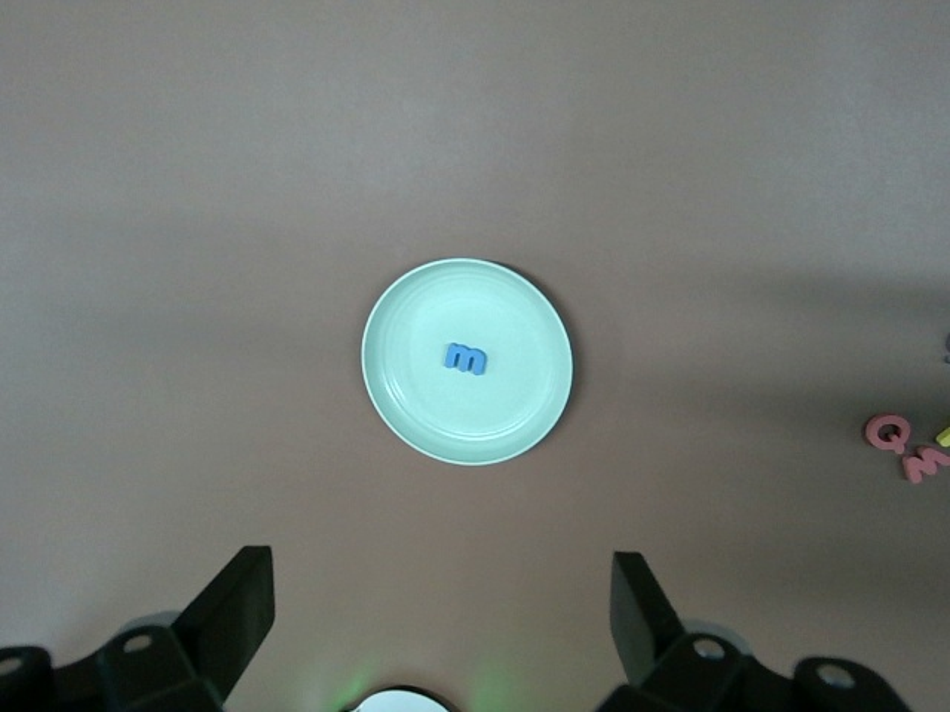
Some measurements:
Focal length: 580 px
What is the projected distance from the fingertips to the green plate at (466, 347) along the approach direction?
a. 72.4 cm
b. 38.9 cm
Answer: b.
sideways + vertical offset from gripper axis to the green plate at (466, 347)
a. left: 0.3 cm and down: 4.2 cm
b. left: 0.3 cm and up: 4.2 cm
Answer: b.
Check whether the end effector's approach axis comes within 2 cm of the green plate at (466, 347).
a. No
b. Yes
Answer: a.
